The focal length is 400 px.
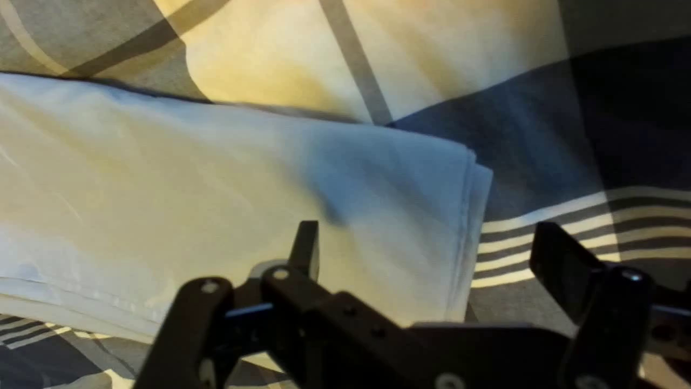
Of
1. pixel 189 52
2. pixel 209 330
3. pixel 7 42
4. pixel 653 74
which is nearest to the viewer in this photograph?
pixel 209 330

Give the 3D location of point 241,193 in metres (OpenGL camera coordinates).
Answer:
(-0.054, 0.002, -0.200)

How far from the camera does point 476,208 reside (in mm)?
167

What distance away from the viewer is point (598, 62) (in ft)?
0.471

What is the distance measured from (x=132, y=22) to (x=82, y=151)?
85 millimetres

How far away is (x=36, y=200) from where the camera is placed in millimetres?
265

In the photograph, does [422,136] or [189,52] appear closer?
[422,136]

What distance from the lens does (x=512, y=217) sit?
0.592 feet

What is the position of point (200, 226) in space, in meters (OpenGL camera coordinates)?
(-0.083, -0.017, -0.221)

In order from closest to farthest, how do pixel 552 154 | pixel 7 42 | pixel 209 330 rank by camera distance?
pixel 209 330 → pixel 552 154 → pixel 7 42

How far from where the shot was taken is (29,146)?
0.238m

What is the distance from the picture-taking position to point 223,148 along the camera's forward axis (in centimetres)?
19.3

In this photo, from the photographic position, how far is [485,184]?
0.164 meters

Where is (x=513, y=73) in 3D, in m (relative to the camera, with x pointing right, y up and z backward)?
(0.064, 0.048, -0.155)

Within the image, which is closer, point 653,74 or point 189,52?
point 653,74

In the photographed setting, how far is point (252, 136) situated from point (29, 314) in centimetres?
26.0

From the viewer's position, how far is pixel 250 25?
0.172m

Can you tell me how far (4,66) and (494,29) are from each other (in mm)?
255

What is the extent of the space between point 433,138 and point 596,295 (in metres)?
0.086

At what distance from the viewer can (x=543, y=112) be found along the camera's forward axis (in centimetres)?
15.8

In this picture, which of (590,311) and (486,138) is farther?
(486,138)

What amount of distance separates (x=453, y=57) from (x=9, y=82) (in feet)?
0.775

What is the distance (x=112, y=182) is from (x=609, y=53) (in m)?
0.252
